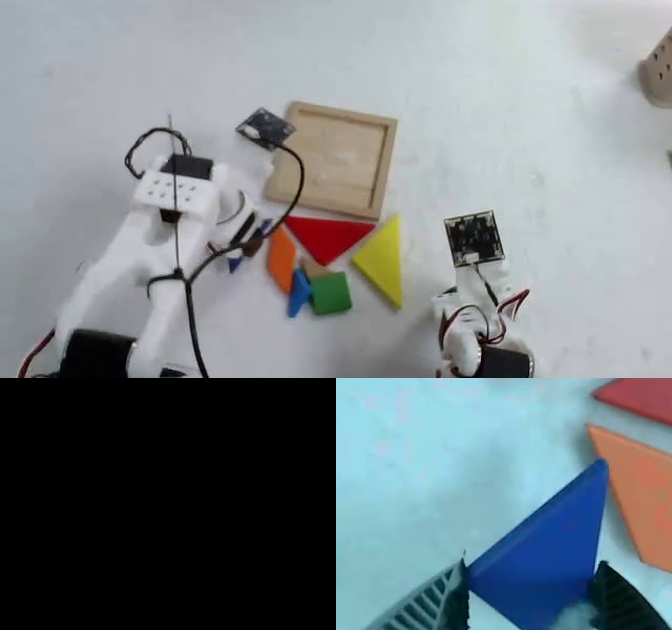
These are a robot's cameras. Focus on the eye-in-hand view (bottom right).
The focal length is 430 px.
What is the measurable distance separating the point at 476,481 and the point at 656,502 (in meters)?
0.057

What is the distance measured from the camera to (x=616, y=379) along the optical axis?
0.128 m

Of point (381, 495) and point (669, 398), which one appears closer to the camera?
point (669, 398)

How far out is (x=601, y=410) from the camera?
0.134 meters

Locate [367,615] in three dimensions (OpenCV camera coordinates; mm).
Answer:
(-52, 42, 164)

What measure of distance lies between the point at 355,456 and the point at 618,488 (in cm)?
8.5

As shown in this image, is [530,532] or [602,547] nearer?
[530,532]

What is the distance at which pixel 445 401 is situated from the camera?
13.5 cm

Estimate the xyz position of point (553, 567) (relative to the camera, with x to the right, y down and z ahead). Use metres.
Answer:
(0.013, 0.017, 0.115)

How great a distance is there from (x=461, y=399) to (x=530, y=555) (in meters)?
0.055

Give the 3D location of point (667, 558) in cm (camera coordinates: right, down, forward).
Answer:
(5.3, 1.7, 13.9)

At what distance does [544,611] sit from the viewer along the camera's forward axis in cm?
12.0

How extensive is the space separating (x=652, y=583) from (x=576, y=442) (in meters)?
0.058

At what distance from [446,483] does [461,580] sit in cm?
4.2

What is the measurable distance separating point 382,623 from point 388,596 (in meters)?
0.067

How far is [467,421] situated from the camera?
0.137 metres

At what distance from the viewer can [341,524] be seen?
0.496 ft

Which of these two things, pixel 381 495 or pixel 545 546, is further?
pixel 381 495

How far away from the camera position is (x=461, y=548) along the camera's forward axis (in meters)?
0.152

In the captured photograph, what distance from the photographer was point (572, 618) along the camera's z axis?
0.395 feet

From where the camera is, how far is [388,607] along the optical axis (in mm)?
162
